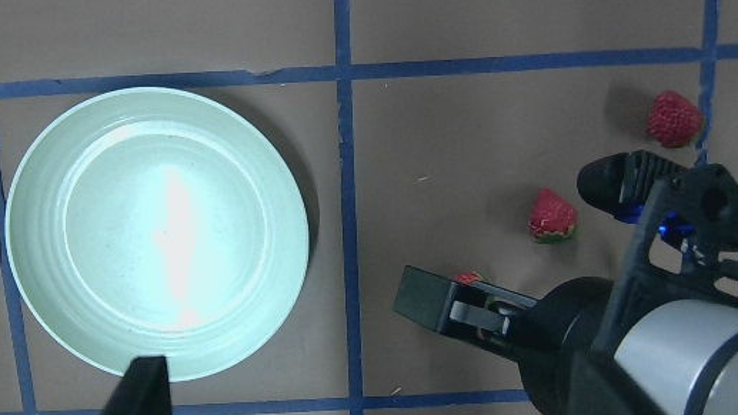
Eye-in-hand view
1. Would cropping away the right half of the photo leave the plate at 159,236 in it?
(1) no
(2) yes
(2) yes
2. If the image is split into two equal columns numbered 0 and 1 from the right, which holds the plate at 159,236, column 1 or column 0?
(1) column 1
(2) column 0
(1) column 1
